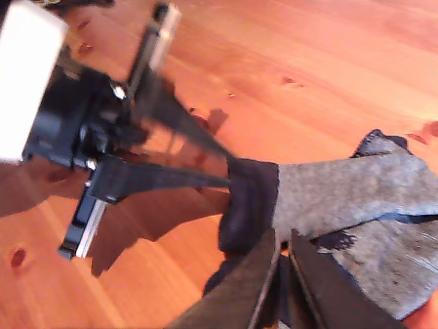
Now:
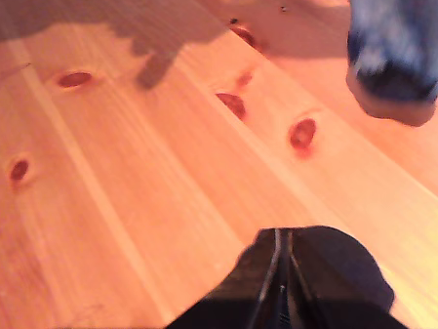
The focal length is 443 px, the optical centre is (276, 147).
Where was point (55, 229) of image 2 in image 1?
[50, 304]
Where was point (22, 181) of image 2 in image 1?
[21, 266]
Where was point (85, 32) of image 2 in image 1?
hidden
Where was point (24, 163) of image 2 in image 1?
[22, 251]
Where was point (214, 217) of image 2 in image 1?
[180, 276]
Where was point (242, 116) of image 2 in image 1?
[200, 189]
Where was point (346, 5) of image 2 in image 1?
[281, 87]
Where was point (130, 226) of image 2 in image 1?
[112, 293]
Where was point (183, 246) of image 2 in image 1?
[156, 304]
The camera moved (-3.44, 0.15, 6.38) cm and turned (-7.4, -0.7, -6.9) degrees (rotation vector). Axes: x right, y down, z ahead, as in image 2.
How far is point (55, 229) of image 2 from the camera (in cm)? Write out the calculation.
Match in image 1: (50, 304)
Lens distortion: small
Without the rotation = (50, 304) rotated by (7.4, 0.7, 6.9) degrees = (51, 215)
Parallax in y = 215 - 229 = -14 px
Pixels from centre = 215 - 147 = 68 px
Depth = (focal length * move down - pixels from centre * move ahead) / parallax = (443 * 0.15 - 68 * 6.38) / (-14) = (66.45 - 433.84) / (-14) = -367.39 / (-14) = 26.2 cm
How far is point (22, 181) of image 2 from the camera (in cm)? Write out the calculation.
Match in image 1: (21, 266)
Lens distortion: small
Without the rotation = (21, 266) rotated by (7.4, 0.7, 6.9) degrees = (25, 176)
Parallax in y = 176 - 181 = -5 px, too small to triangulate
Depth by eye: about 28.6 cm
